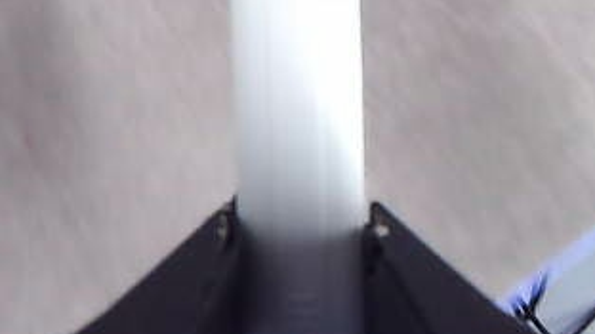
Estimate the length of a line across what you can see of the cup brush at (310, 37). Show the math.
Physical size ≈ 1.7 cm
Edge pixels: (232, 41), (358, 36)
Size in the image = √((358 - 232)² + (41 - 36)²) = 126 px
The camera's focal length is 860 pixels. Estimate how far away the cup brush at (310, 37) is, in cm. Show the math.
Distance = focal length · physical size / size in the image = 860 · 1.7 / 126 = 11.6 cm
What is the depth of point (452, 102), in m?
0.379
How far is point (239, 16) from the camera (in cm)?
11.7
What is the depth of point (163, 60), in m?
0.332
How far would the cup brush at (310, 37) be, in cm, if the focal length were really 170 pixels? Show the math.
Distance = focal length · physical size / size in the image = 170 · 1.7 / 126 = 2.3 cm
